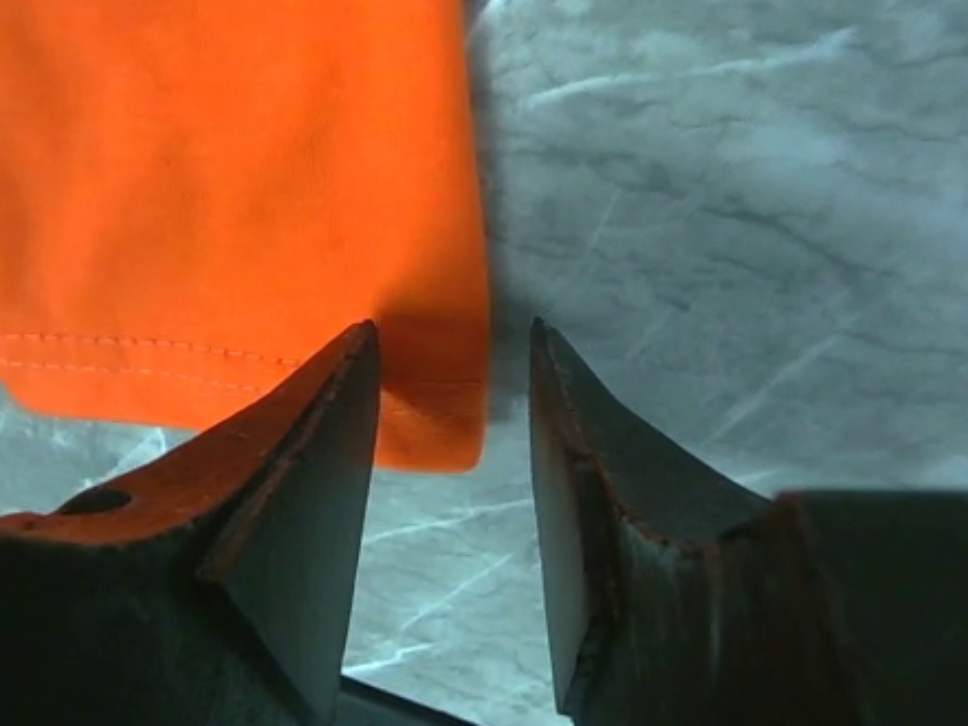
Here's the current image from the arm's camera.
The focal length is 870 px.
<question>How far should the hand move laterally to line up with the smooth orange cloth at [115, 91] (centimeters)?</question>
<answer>5.5 centimeters left.</answer>
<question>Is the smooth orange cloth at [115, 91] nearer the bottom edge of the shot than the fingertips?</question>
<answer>No.</answer>
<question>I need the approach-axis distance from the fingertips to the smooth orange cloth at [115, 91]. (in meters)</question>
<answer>0.027 meters.</answer>
